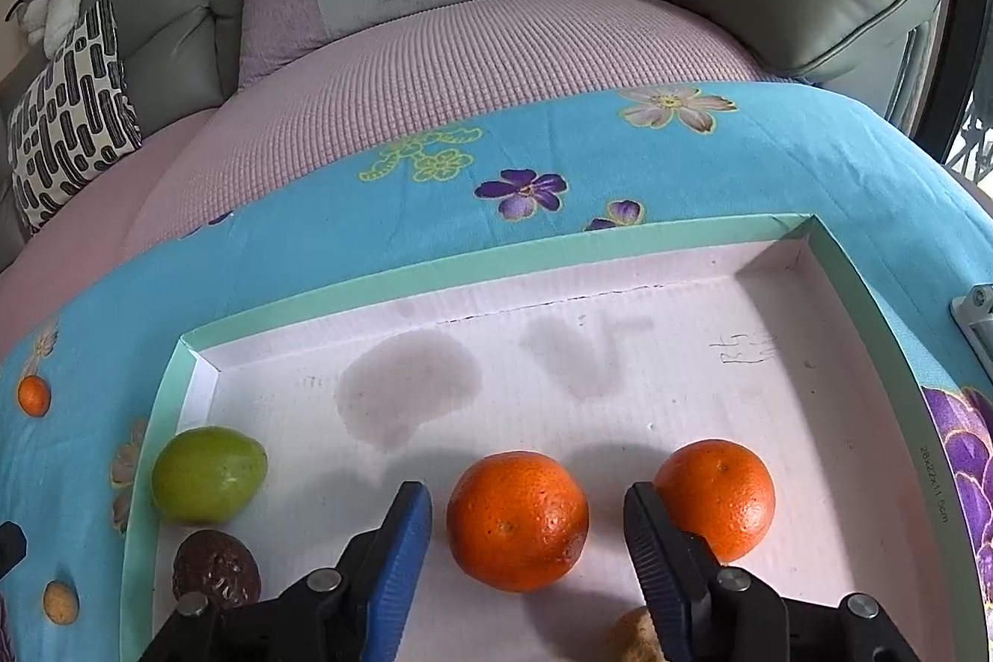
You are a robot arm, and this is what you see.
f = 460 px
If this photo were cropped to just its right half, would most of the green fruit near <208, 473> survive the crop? no
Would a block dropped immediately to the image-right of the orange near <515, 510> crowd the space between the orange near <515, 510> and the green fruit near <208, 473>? no
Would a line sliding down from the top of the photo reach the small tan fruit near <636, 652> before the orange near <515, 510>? no
